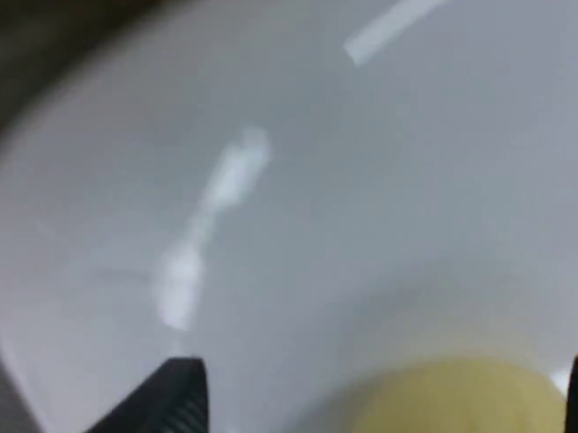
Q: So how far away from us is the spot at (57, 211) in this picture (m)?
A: About 0.146 m.
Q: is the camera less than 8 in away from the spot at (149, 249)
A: Yes
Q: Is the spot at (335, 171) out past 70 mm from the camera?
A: Yes
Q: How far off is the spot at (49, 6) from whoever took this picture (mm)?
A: Roughly 156 mm from the viewpoint.
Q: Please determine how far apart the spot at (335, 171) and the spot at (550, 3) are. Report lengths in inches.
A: That's roughly 2.1 in.
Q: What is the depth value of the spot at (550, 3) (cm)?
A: Roughly 15.0 cm.
